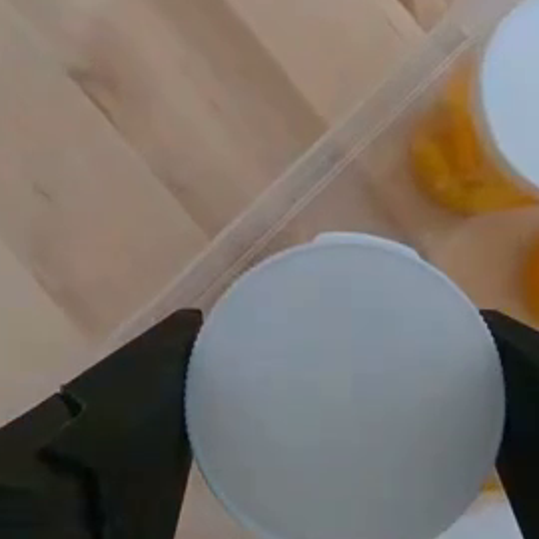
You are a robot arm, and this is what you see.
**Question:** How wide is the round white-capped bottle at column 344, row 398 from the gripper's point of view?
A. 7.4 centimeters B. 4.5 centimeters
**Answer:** B.

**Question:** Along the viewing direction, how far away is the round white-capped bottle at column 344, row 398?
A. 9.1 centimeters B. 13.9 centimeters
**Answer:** A.

